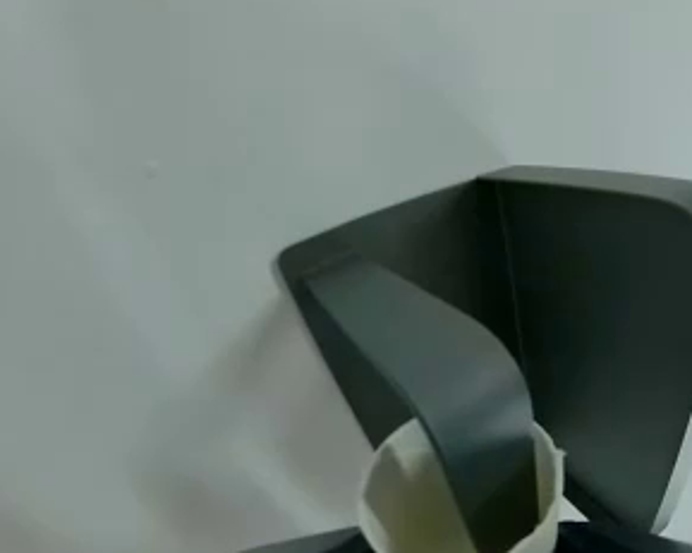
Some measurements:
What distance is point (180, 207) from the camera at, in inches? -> approx. 4.3 inches
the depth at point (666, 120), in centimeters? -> approx. 15.5 centimeters
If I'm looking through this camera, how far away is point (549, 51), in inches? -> approx. 5.0 inches
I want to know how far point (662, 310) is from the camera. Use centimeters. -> approx. 6.9 centimeters
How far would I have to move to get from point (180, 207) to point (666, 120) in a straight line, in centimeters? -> approx. 24.1 centimeters
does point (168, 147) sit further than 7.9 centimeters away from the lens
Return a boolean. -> true
